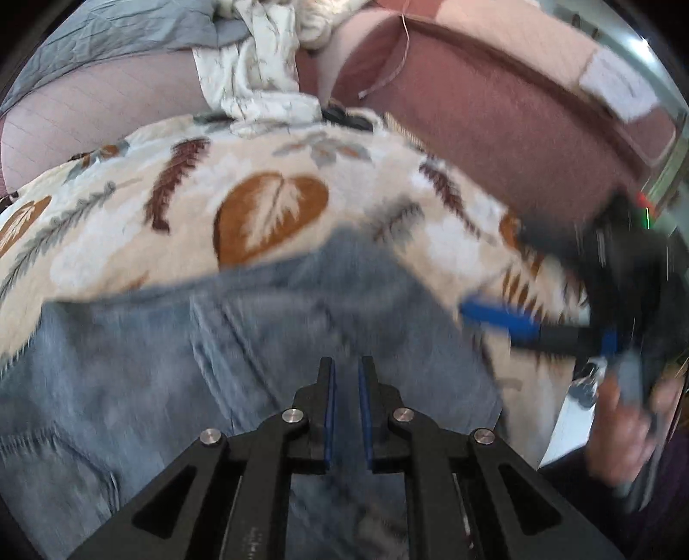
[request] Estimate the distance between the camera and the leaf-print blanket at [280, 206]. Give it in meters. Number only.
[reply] 0.253
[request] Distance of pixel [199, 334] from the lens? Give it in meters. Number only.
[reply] 0.135
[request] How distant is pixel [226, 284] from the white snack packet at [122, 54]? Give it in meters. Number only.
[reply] Not in view
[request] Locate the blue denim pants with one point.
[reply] [215, 366]
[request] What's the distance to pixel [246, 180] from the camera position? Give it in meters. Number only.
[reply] 0.266
